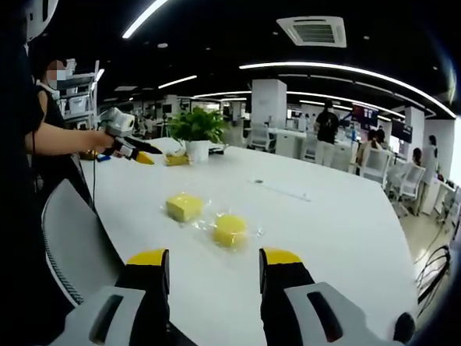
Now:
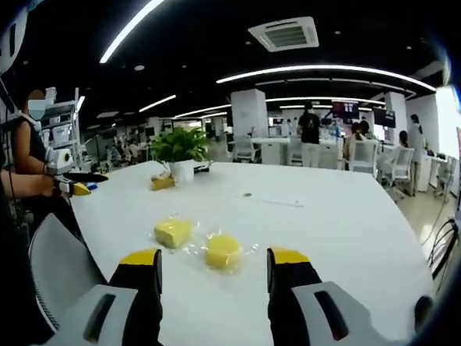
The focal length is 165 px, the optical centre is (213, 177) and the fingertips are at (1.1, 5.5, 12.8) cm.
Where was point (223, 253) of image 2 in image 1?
[230, 232]
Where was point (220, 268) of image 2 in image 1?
[227, 245]
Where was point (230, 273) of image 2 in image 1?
[235, 251]
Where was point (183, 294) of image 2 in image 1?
[190, 270]
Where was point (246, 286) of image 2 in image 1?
[248, 265]
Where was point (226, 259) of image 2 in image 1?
[232, 237]
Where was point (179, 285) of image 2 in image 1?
[186, 260]
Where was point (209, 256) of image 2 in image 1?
[217, 233]
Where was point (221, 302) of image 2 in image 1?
[223, 278]
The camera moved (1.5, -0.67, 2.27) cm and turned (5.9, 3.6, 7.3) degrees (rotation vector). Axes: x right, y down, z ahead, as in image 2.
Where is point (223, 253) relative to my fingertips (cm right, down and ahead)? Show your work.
Match in image 1: (230, 232)
Lens distortion: small
Corrected for the turn = (230, 232) rotated by (-5.9, -3.6, -7.3) degrees = (228, 249)
Disparity in x = 228 - 223 = 5 px, too small to triangulate
Estimated depth ~ 31.3 cm
Right of the camera ~ 2.0 cm
Down from the camera ~ 15.6 cm
Offset = (right, down, depth) - fingertips = (2.0, 15.6, 31.3) - (1.1, 5.5, 12.8) = (0.9, 10.1, 18.5) cm
Between the fingers? no
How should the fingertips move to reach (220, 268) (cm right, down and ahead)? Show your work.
Match in image 1: (227, 245)
Lens distortion: too large to triangulate
Estimated depth ~ 31.7 cm
Right of the camera ~ 1.6 cm
Down from the camera ~ 19.5 cm
Offset = (right, down, depth) - fingertips = (1.6, 19.5, 31.7) - (1.1, 5.5, 12.8) = (0.5, 14.0, 18.9) cm
Between the fingers? no
